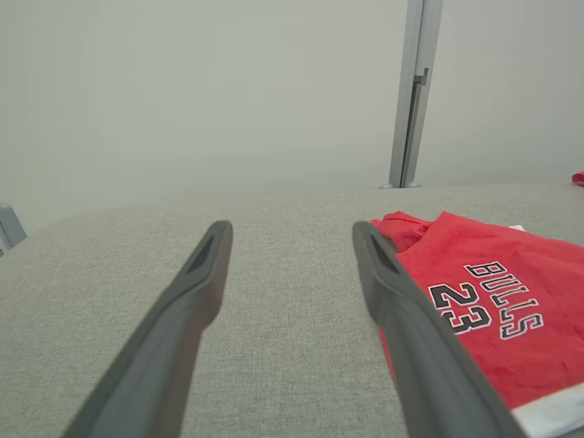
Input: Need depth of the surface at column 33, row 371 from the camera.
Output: around 22.3 cm
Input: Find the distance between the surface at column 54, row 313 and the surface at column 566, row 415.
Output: around 37.1 cm
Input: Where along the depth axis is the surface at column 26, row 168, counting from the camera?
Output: around 74.4 cm
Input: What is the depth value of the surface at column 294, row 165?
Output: around 73.9 cm
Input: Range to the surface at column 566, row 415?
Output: around 15.6 cm
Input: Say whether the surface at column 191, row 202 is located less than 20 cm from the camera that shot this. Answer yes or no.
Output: no
